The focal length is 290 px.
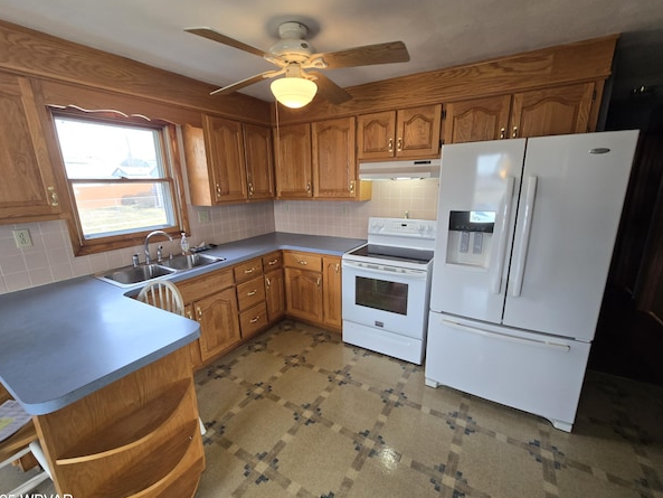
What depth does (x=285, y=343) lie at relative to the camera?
280 cm

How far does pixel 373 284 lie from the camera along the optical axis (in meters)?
2.52

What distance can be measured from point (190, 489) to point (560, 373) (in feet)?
7.05

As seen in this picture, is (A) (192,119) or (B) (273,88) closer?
(B) (273,88)

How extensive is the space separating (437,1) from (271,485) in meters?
2.52

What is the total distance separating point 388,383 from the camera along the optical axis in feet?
7.39

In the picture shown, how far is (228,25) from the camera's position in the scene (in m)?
1.59

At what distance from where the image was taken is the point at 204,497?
4.67 feet

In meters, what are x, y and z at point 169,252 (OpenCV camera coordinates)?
(-1.45, 0.03, 2.60)

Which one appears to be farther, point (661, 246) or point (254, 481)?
point (661, 246)

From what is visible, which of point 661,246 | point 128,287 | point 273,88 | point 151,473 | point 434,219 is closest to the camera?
point 151,473

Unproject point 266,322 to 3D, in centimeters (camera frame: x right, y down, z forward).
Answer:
(-66, 76, 296)

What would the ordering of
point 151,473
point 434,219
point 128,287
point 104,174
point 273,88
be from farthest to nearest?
point 434,219
point 104,174
point 128,287
point 273,88
point 151,473

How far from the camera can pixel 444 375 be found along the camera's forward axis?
84.3 inches

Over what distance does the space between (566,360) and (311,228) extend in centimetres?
257

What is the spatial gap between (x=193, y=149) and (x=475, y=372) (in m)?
2.90

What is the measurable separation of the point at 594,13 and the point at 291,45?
1.54 m

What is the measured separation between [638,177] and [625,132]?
3.30 m

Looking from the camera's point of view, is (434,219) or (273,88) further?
(434,219)

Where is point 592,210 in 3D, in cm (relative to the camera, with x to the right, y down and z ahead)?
(138, -20, 157)

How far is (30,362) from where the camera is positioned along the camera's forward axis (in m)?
1.07

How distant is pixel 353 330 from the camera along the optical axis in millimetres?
2693

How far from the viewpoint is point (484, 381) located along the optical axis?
78.9 inches
